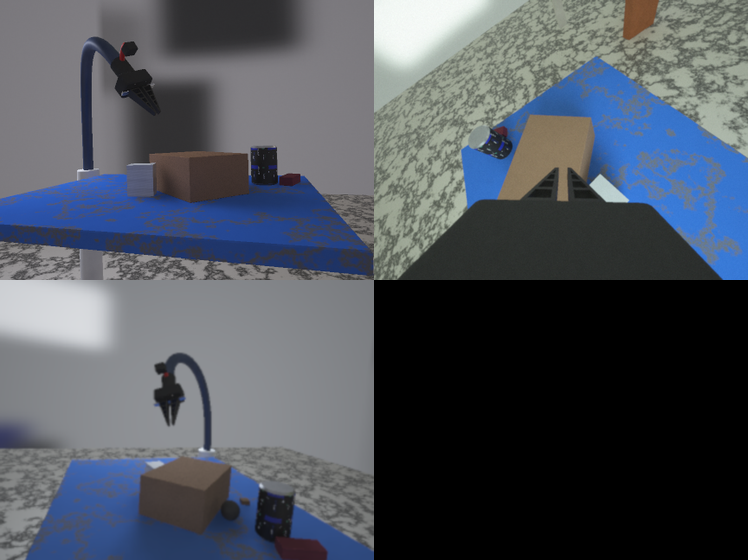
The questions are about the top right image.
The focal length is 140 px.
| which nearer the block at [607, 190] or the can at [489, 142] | block |
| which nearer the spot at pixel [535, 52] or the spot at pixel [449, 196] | spot at pixel [449, 196] |
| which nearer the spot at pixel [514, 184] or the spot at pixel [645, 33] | spot at pixel [514, 184] |
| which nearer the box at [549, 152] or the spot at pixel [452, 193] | box at [549, 152] |
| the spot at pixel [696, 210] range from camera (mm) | 258 |
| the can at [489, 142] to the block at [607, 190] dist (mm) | 320 |
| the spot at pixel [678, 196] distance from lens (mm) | 275 |
